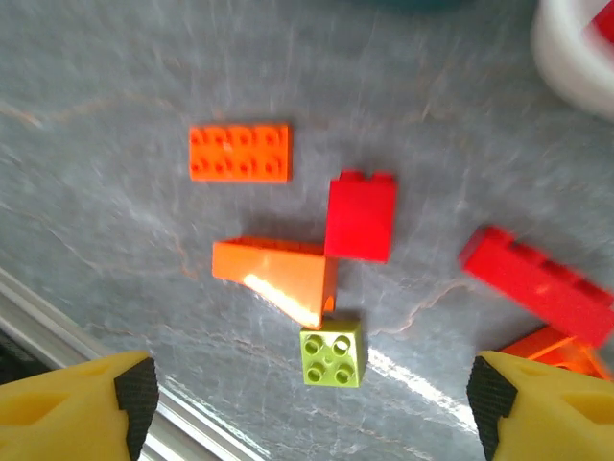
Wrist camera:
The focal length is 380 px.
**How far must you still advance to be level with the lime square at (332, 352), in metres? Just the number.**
0.085

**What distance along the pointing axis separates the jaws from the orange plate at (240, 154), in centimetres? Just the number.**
14.6

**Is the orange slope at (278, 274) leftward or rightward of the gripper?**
left

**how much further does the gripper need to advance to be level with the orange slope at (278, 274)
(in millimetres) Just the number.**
97

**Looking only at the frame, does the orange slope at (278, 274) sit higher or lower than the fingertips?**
higher

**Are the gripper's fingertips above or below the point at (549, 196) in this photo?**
below

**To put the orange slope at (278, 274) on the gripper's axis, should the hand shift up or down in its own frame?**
down

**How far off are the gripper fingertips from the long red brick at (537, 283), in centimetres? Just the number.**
12.0

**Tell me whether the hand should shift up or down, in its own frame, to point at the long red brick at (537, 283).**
down

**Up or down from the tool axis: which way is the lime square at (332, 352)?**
down

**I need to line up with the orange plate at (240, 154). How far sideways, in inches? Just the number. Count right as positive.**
-1.6

